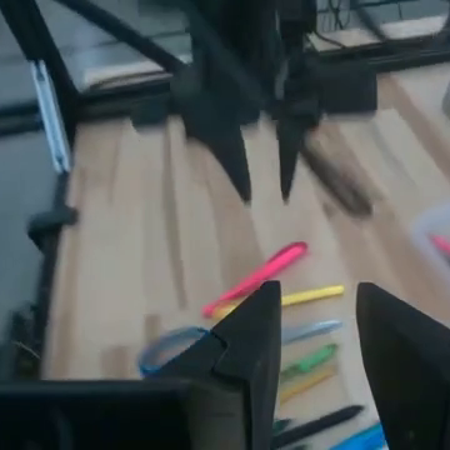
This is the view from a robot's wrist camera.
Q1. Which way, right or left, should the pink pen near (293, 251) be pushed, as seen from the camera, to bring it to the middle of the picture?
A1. left

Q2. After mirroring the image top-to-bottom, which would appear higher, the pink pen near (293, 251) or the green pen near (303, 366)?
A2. the green pen

